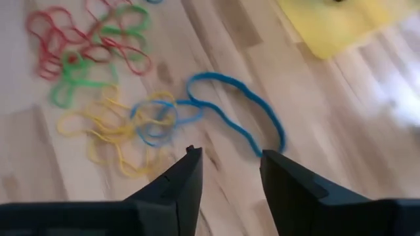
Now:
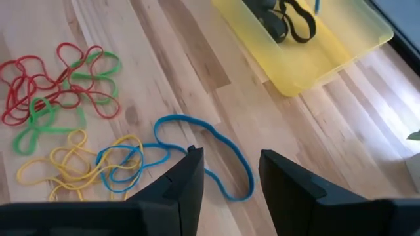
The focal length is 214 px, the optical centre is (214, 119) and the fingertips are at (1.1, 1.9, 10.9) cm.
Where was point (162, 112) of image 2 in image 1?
[193, 69]
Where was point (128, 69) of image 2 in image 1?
[158, 24]
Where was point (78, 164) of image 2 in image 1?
[113, 118]
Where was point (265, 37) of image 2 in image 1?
out of view
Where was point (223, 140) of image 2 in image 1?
[254, 99]
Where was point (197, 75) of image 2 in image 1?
[228, 32]
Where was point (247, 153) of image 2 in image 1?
[278, 113]
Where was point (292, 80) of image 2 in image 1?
[326, 43]
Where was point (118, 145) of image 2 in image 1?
[151, 101]
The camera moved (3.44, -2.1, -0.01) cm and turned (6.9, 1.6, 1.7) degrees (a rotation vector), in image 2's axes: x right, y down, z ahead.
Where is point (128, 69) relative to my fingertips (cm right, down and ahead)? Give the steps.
In image 1: (158, 24)
Lens distortion: small
Without the rotation = (158, 24) rotated by (-6.9, -1.6, -1.7) degrees = (152, 55)
Shift in x = 152 − 128 = 24 px
Pixels from centre = 152 − 214 = -62 px
Depth = (focal length × move right − pixels from centre × move ahead) / shift = (214 × 3.44 − (-62) × (-0.01)) / 24 = (736.16 − 0.62) / 24 = 735.54 / 24 = 30.6 cm
Right of the camera = (x − centre x) × depth / focal length = (128 − 214) × 30.6 / 214 = -12.3 cm
Down from the camera = (y − centre y) × depth / focal length = (69 − 119) × 30.6 / 214 = -7.1 cm
From the fingertips = (right, down, depth) − fingertips = (-12.3, -7.1, 30.6) − (1.1, 1.9, 10.9) = (-13.4, -9.0, 19.7) cm
Between the fingers? no
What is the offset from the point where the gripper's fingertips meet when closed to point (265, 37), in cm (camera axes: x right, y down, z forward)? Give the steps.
In image 1: out of view, so can't triangulate
Depth by eye ≈ 29.4 cm
Right of the camera ≈ 7.1 cm
Down from the camera ≈ -11.4 cm
From the fingertips = (right, down, depth) − fingertips = (7.1, -11.4, 29.4) − (1.1, 1.9, 10.9) = (6.0, -13.3, 18.5) cm
Between the fingers? no
